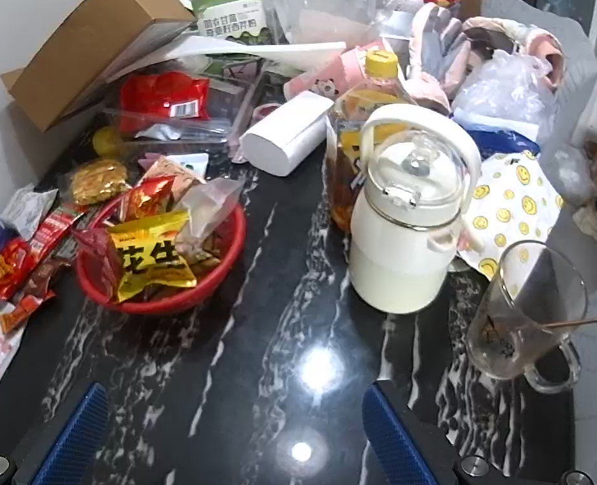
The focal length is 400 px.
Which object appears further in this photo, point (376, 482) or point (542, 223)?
point (542, 223)

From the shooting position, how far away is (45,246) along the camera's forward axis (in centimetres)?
44.7

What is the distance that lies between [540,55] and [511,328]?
0.42 meters

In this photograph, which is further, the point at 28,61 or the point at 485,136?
the point at 28,61

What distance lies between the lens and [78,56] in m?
0.41

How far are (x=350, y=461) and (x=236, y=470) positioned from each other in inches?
3.74

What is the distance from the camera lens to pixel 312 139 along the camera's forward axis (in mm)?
518

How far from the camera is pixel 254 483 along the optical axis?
0.28 m

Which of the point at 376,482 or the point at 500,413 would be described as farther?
the point at 500,413

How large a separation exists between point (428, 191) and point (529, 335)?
0.13 m

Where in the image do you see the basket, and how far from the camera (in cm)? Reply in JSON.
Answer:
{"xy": [167, 307], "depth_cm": 32.6}

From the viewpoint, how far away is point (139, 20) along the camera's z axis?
0.40 meters

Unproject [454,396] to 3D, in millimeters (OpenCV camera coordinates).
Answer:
(146, 134, 321)

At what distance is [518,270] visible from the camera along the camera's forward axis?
1.004 feet

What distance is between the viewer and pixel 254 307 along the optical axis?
1.281 feet

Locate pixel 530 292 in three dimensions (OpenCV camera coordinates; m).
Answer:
(0.210, 0.039, 0.310)

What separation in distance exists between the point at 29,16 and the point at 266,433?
71.7 centimetres

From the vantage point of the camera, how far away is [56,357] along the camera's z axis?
349 mm
